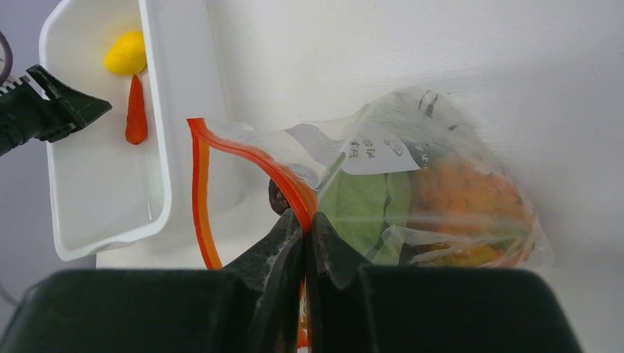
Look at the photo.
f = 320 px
Which lies at the greater depth: the surface at (x=380, y=23) or the surface at (x=39, y=90)? -> The surface at (x=39, y=90)
Quick one: the surface at (x=469, y=97) or the surface at (x=227, y=44), which is farther out from the camera? -> The surface at (x=227, y=44)
Depth estimate for the surface at (x=43, y=243), please. -> Approximately 64.4 cm
